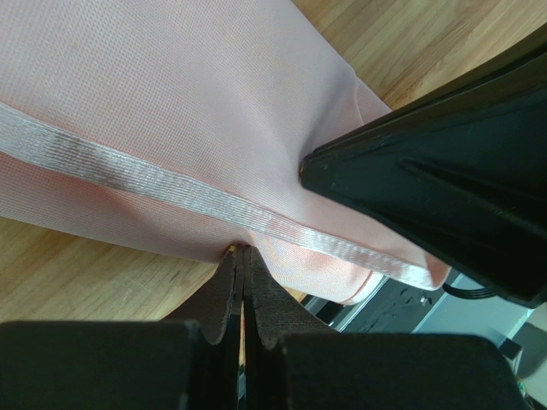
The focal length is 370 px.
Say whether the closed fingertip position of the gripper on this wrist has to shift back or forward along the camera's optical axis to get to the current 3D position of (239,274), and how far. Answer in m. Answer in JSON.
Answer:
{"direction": "back", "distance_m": 0.037}

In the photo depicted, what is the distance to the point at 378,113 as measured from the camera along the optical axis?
0.164 m

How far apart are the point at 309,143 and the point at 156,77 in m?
0.062

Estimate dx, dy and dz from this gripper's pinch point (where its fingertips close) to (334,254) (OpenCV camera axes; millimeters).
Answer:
(39, 2, 17)

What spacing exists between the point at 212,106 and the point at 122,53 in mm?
30

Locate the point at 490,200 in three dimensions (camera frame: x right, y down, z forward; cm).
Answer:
(6.0, -0.1, 10.7)

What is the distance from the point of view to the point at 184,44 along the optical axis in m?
0.104

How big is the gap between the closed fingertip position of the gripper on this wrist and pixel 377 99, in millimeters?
88

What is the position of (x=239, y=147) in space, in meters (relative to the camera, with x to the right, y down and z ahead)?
(-0.011, -0.019, 0.122)

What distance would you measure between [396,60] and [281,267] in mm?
105

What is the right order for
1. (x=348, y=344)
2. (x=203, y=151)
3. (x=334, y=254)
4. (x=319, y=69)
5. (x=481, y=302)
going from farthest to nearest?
(x=481, y=302) → (x=334, y=254) → (x=319, y=69) → (x=203, y=151) → (x=348, y=344)

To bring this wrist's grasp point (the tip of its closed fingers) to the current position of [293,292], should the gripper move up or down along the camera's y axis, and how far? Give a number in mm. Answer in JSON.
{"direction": "down", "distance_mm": 26}

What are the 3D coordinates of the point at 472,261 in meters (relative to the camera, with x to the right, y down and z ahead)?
(0.060, 0.017, 0.117)

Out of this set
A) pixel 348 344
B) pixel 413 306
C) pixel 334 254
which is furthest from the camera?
pixel 413 306

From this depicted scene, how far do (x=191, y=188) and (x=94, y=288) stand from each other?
0.048 metres

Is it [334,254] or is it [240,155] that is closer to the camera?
[240,155]

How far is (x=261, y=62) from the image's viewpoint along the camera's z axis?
12.1 centimetres

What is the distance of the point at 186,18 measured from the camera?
0.102 m

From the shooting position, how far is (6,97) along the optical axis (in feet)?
0.265

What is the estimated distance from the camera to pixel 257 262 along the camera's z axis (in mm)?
125

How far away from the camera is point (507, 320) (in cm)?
58.5

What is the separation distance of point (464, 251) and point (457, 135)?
0.124ft

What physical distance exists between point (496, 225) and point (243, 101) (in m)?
0.085

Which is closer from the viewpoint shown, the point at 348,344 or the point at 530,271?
the point at 348,344

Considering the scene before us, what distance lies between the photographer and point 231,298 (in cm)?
9.2

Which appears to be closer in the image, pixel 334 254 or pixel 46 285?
pixel 46 285

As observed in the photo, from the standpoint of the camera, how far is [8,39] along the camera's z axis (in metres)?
0.077
